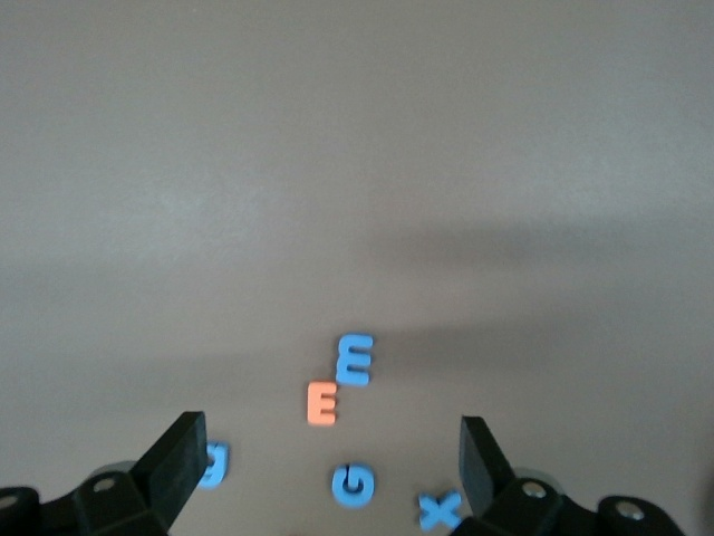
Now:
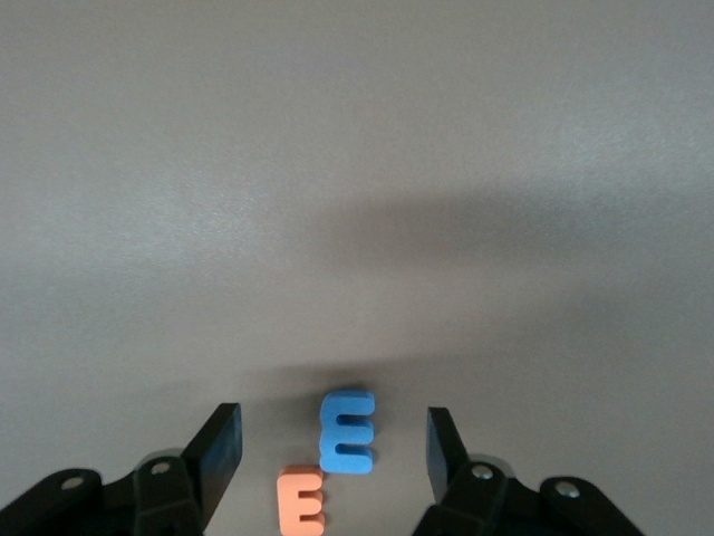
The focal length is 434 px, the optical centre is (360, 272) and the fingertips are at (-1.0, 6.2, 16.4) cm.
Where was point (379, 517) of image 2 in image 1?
[371, 416]
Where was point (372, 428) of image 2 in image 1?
[370, 357]
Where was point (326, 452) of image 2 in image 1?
[341, 371]
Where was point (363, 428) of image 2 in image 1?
[365, 357]
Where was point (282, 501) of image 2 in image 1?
[310, 398]
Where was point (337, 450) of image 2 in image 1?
[348, 370]
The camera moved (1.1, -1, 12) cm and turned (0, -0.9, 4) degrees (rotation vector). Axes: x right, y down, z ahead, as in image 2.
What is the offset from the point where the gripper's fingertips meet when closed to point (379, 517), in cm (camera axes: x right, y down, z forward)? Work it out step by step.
Same point in image 1: (371, 416)
Lens distortion: small
Without the rotation = (371, 416) rotated by (0, 0.9, -4) degrees = (388, 415)
Disparity in y = 415 - 517 = -102 px
Pixels from centre = 415 - 272 = 143 px
Depth = (focal length * move down - pixels from centre * move ahead) / disparity = (434 * (-1) - 143 * 12) / (-102) = (-434 - 1716) / (-102) = -2150 / (-102) = 21.1 cm
Right of the camera = (x - centre x) * depth / focal length = (379 - 360) * 21.1 / 434 = 0.9 cm
Down from the camera = (y - centre y) * depth / focal length = (517 - 272) * 21.1 / 434 = 11.9 cm
Offset = (right, down, depth) - fingertips = (0.9, 11.9, 21.1) - (-1.0, 6.2, 16.4) = (1.9, 5.7, 4.7) cm
Between the fingers? no
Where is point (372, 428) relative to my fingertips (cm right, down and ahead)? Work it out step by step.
Same point in image 1: (370, 357)
Lens distortion: small
Without the rotation = (370, 357) rotated by (0, 0.9, -4) degrees = (383, 356)
Disparity in y = 356 - 428 = -72 px
Pixels from centre = 356 - 272 = 84 px
Depth = (focal length * move down - pixels from centre * move ahead) / disparity = (434 * (-1) - 84 * 12) / (-72) = (-434 - 1008) / (-72) = -1442 / (-72) = 20.0 cm
Right of the camera = (x - centre x) * depth / focal length = (372 - 360) * 20.0 / 434 = 0.6 cm
Down from the camera = (y - centre y) * depth / focal length = (428 - 272) * 20.0 / 434 = 7.2 cm
Offset = (right, down, depth) - fingertips = (0.6, 7.2, 20.0) - (-1.0, 6.2, 16.4) = (1.6, 1.0, 3.6) cm
Between the fingers? no
